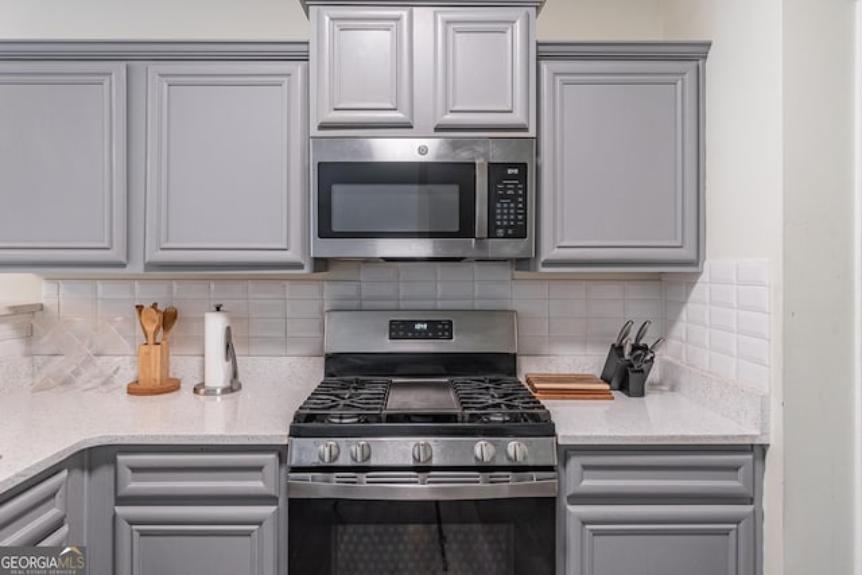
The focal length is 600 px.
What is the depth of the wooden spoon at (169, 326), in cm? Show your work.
Opposite edges: (168, 306), (167, 341)
True size across the line of sight: about 13.0 cm
Size in the image = sqrt((168 - 167)^2 + (341 - 306)^2) = 35 px
Distance = focal length * true size / size in the image = 600 * 13.0 / 35 = 222.9 cm
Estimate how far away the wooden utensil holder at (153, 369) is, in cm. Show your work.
Opposite edges: (154, 343), (153, 395)
True size across the line of sight: about 18.7 cm
Size in the image = sqrt((154 - 153)^2 + (395 - 343)^2) = 52 px
Distance = focal length * true size / size in the image = 600 * 18.7 / 52 = 215.8 cm
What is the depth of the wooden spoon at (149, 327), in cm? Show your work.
Opposite edges: (143, 304), (153, 344)
True size across the line of sight: about 14.9 cm
Size in the image = sqrt((153 - 143)^2 + (344 - 304)^2) = 41 px
Distance = focal length * true size / size in the image = 600 * 14.9 / 41 = 218.0 cm
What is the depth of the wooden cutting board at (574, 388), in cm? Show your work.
Opposite edges: (528, 386), (610, 386)
True size across the line of sight: about 27.9 cm
Size in the image = 610 - 528 = 82 px
Distance = focal length * true size / size in the image = 600 * 27.9 / 82 = 204.1 cm
